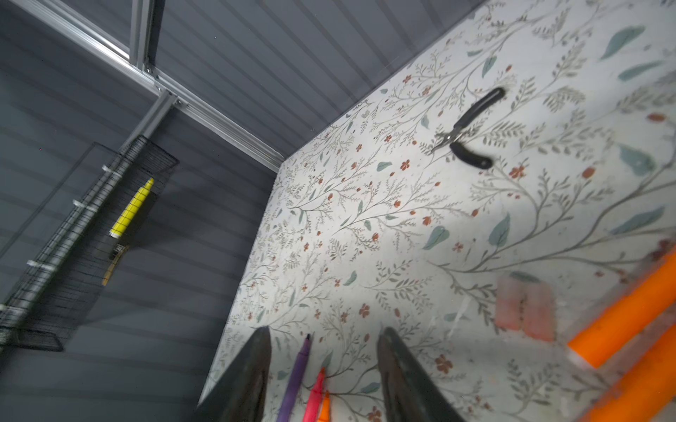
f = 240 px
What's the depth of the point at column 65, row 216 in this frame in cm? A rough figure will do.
About 50 centimetres.
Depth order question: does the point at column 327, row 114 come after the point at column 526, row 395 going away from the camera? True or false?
True.
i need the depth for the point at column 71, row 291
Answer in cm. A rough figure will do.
About 48 centimetres.
